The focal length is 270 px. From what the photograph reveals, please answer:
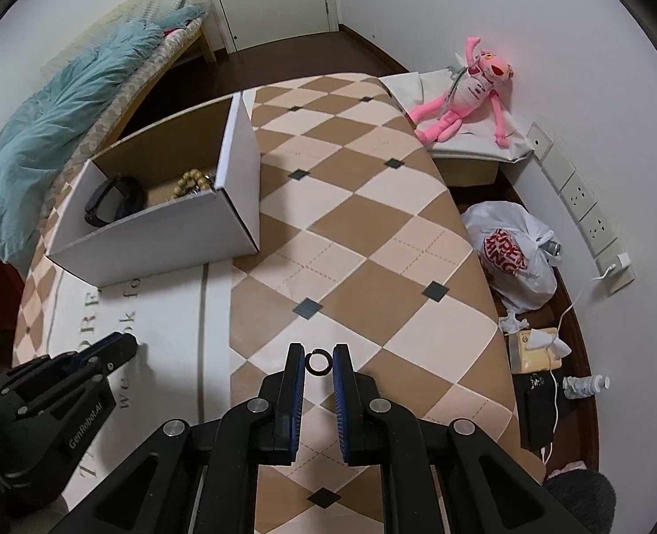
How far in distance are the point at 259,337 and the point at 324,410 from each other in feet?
0.199

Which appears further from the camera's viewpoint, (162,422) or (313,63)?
(313,63)

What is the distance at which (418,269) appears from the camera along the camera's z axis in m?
0.176

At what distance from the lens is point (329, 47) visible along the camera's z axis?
56.87 inches

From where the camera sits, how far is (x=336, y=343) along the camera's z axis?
0.524ft

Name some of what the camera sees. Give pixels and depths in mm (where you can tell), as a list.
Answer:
- white plastic bag [516, 256]: 454 mm
- checkered tablecloth [364, 247]: 187 mm
- teal blanket [66, 113]
- dark ring [319, 362]
- pink plush toy [467, 95]: 562 mm

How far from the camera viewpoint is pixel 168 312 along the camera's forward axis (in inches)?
7.01

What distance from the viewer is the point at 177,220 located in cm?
14.5

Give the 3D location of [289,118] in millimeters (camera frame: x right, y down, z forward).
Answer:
(-42, -165, 271)

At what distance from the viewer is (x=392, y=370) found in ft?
0.488

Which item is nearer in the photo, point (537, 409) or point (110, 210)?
point (110, 210)

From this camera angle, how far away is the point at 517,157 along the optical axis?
1.820ft

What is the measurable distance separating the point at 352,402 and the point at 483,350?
0.380 ft

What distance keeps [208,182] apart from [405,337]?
0.202m

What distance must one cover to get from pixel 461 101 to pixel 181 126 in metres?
0.704

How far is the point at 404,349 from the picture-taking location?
15.4 centimetres

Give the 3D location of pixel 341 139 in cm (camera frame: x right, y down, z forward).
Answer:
(1.3, -12.3, 24.4)

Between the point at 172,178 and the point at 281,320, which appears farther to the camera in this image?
the point at 172,178
